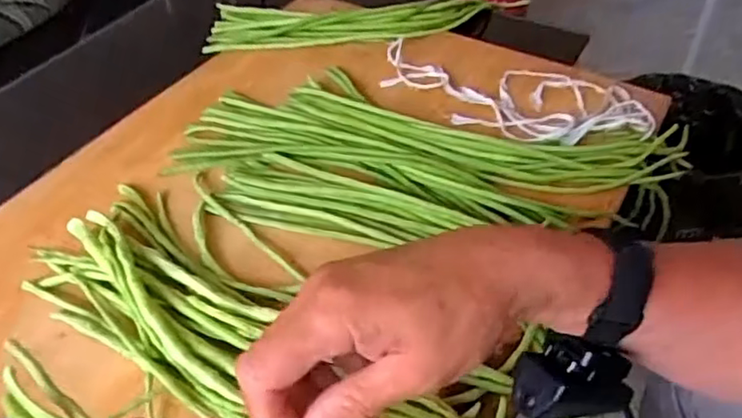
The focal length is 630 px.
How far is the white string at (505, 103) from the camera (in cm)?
69.1
